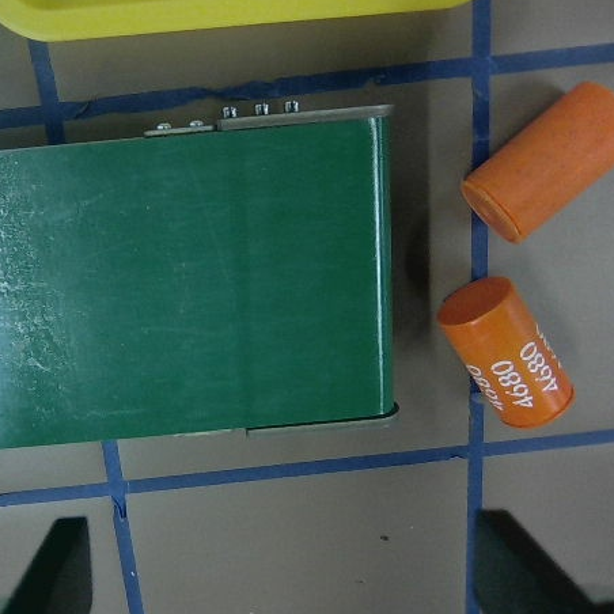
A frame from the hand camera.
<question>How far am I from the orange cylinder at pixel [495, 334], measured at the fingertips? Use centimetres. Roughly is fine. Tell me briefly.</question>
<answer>The distance from the fingertips to the orange cylinder at pixel [495, 334] is 23 cm.</answer>
